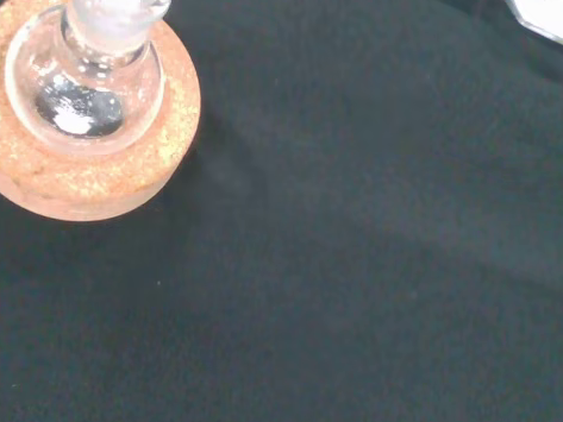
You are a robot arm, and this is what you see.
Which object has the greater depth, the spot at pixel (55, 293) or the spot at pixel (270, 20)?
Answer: the spot at pixel (270, 20)
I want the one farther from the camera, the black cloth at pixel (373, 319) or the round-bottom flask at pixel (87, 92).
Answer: the black cloth
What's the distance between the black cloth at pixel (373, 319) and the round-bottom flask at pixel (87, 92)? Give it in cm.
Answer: about 14.0cm
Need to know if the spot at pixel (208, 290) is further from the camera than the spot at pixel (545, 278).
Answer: nope
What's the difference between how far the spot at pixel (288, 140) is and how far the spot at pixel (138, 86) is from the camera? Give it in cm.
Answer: about 6.2cm
